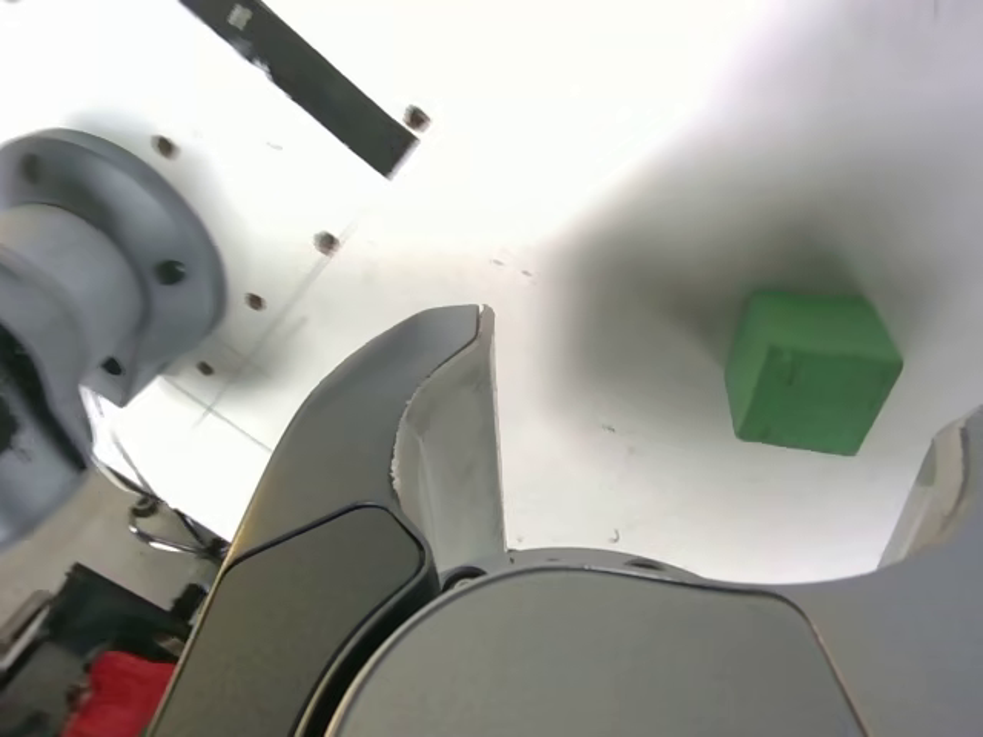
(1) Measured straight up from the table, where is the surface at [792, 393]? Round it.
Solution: Around 4 cm.
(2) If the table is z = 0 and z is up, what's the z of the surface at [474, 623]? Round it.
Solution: Around 17 cm.
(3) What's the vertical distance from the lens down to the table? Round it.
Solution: Around 20 cm.
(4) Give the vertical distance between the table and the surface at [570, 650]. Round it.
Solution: Around 17 cm.
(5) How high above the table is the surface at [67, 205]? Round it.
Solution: Around 2 cm.
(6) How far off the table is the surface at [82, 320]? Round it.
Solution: Around 5 cm.
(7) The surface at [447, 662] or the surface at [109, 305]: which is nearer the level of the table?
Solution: The surface at [109, 305].
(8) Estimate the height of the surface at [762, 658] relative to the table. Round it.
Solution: Around 17 cm.
